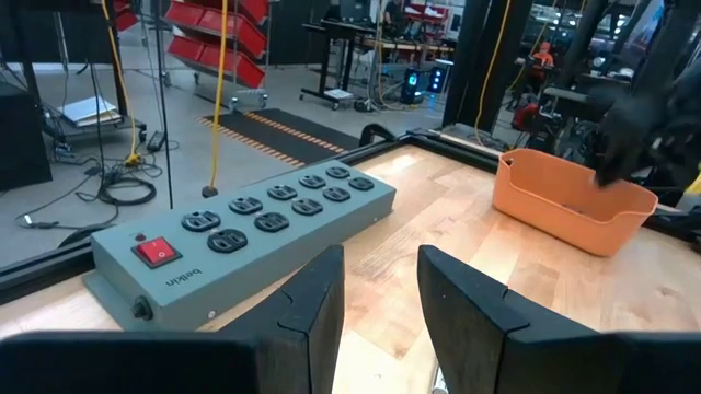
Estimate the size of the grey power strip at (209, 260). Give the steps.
Real size ≈ 32.4 cm
Edge pixels: (96, 296), (391, 204)
Size in pixels = √((391 - 96)² + (296 - 204)²) = 309 px
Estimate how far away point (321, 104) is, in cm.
424.0
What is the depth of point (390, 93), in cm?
471.1
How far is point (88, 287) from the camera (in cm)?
28.7
